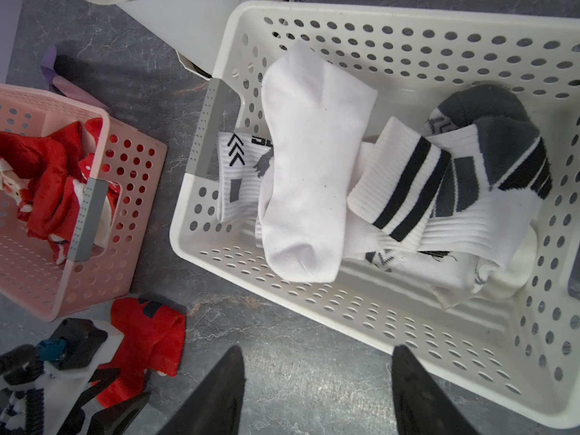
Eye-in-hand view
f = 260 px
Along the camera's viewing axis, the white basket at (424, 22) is 166 millimeters out.
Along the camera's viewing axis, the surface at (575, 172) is 162 millimeters out.
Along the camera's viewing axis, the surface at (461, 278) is 185 millimeters out.
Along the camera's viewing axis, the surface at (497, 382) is 144 millimeters out.
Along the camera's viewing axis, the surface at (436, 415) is 64 millimeters out.
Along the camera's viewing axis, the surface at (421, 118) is 230 millimeters out.
